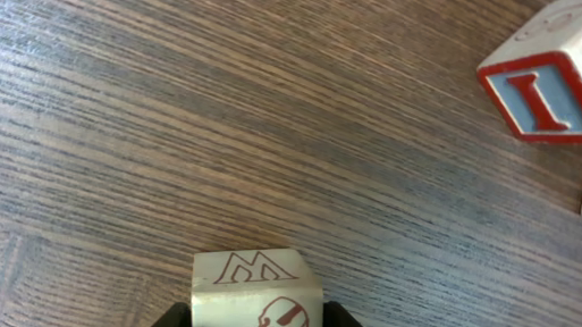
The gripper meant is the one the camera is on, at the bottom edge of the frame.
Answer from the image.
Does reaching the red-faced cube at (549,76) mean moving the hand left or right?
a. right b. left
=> a.
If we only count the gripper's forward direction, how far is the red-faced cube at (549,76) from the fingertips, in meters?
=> 0.024 meters
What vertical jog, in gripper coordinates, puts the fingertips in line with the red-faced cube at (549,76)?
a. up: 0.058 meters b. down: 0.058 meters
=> a.
